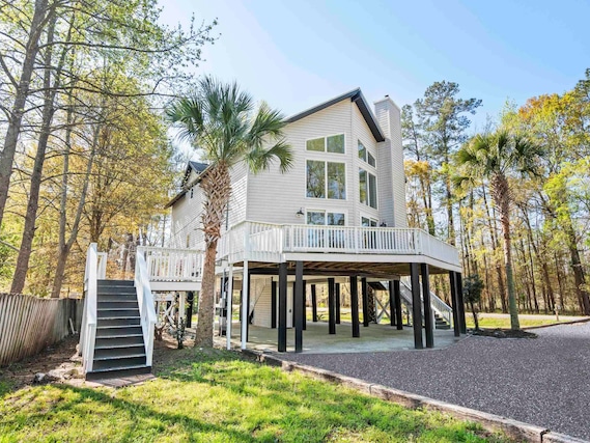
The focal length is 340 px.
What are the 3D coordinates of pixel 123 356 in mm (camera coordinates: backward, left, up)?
(-6398, 3241, -2551)

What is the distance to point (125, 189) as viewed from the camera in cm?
1679

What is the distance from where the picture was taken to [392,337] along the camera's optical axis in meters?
12.2

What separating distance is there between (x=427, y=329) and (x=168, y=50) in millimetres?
9937

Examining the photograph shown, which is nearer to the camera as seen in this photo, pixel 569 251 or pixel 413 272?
pixel 413 272

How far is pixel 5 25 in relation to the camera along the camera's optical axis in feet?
24.7

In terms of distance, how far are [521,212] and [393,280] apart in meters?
16.4

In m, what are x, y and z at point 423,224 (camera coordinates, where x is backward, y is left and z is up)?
(-30.42, -11.49, -0.27)

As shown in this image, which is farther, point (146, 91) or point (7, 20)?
point (146, 91)

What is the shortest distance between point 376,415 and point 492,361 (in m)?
5.11

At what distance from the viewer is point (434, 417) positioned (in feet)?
13.8

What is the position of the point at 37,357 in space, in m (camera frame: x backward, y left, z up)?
(-7.89, 6.02, -3.18)

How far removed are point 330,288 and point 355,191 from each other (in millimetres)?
4194

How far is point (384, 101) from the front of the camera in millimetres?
17409

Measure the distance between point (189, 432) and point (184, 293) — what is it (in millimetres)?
7924

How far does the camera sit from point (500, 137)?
13.8 meters

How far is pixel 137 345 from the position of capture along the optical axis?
6754 millimetres

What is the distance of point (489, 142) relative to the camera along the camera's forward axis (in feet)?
46.1

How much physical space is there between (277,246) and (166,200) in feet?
45.6

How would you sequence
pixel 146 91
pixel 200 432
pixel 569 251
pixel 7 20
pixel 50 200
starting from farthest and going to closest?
1. pixel 569 251
2. pixel 50 200
3. pixel 146 91
4. pixel 7 20
5. pixel 200 432

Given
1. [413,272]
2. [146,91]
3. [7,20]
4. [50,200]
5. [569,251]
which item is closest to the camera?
[7,20]

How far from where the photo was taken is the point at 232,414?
428 centimetres

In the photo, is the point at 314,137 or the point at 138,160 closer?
the point at 138,160
